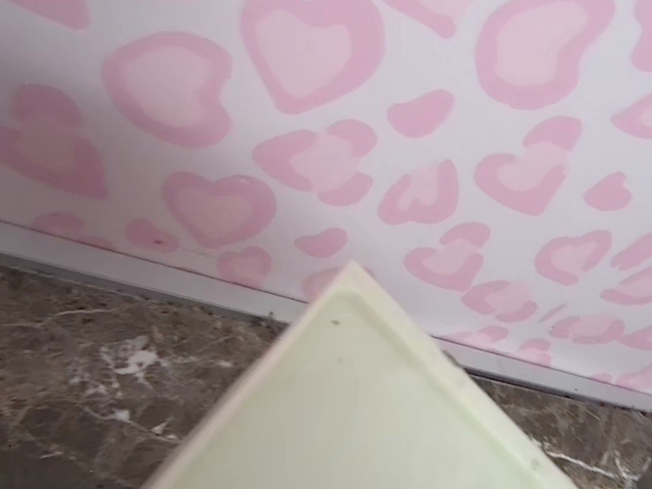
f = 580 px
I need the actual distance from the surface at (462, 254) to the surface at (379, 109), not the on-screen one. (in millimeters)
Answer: Close to 147 millimeters.
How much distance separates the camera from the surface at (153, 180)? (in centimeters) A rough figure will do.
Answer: I'd estimate 36 centimeters.
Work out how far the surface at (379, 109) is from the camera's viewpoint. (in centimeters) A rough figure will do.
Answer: Roughly 33 centimeters.
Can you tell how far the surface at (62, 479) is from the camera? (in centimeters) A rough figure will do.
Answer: Roughly 31 centimeters from the viewpoint.
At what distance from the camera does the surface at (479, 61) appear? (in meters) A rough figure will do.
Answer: That's 0.30 meters.
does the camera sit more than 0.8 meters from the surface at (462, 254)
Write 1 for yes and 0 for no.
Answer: 0
